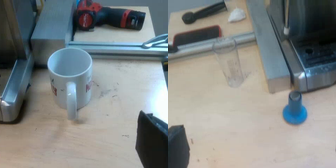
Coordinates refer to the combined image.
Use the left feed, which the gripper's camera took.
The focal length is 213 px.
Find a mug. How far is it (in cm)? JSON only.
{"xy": [70, 79], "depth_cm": 36.3}
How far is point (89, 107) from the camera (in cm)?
43.0
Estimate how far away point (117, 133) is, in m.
0.385
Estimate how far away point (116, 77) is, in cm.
48.0
